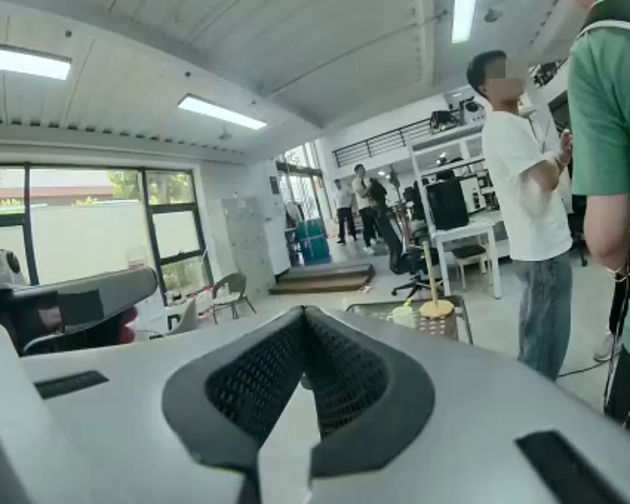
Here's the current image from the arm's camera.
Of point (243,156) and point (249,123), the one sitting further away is point (243,156).
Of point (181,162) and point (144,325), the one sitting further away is point (181,162).
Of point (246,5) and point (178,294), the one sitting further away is point (178,294).
